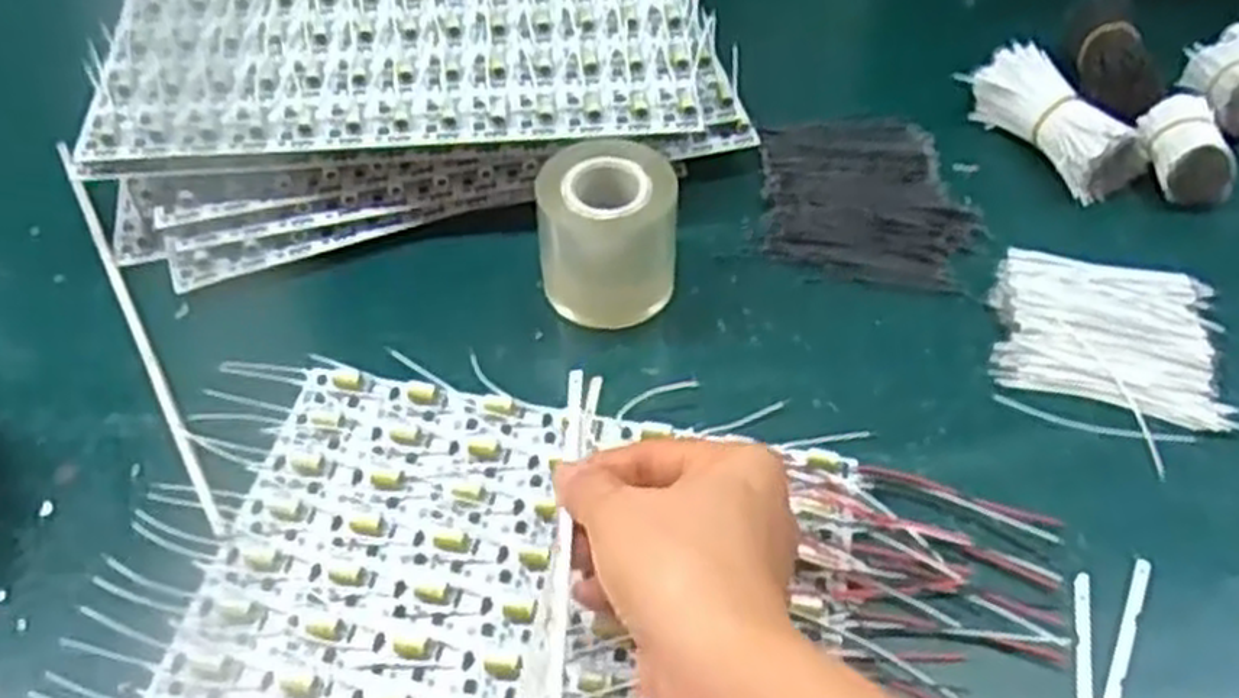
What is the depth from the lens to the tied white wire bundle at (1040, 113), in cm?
56.1
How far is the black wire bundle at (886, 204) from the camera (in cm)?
55.0
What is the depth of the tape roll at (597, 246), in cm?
49.5
